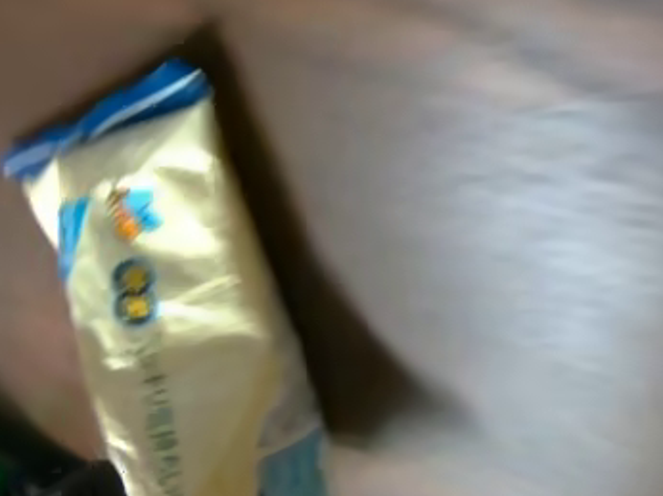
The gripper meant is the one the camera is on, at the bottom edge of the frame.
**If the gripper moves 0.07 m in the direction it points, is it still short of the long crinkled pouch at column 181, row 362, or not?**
Yes

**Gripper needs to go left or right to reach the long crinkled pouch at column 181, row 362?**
Left

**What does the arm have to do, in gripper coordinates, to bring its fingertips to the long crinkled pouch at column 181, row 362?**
0.074 m to the left, 0.034 m down, 0.085 m forward

